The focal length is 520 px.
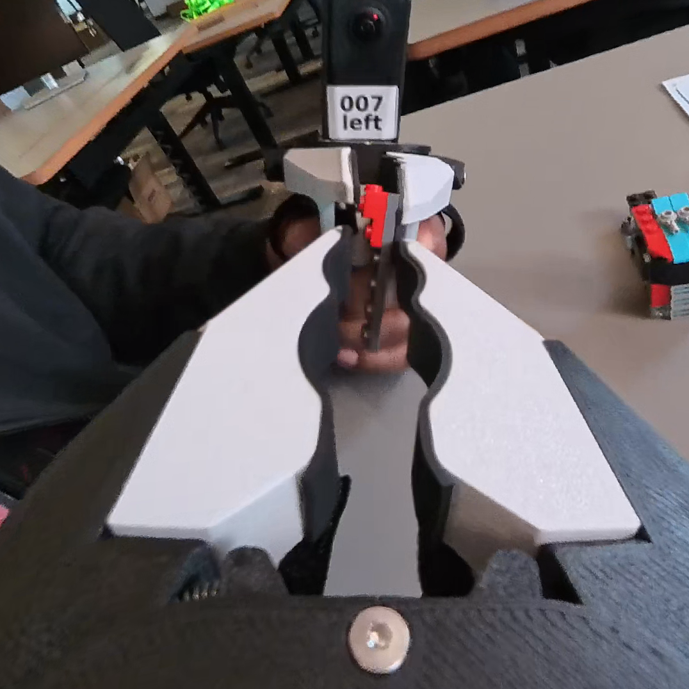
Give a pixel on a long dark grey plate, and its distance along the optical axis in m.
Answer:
[374, 300], 0.158 m

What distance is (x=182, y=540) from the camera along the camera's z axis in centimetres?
6.8

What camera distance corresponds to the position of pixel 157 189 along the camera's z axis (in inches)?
106.34

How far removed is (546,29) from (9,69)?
1931mm

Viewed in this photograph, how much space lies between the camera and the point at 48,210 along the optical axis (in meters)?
0.388

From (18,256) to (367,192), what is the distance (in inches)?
10.16

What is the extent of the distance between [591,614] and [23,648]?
5.8cm

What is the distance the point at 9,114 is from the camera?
79.99 inches

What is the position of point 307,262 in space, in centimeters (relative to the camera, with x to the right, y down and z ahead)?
(-0.8, -2.0, 11.5)

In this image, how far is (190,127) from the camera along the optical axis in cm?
324.3

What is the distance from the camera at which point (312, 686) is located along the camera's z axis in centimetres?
5.2

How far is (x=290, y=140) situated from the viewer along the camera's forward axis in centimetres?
276.2

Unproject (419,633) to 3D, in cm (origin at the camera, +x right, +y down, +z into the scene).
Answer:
(0.8, 2.8, 5.5)

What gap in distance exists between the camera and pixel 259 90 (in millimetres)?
3614
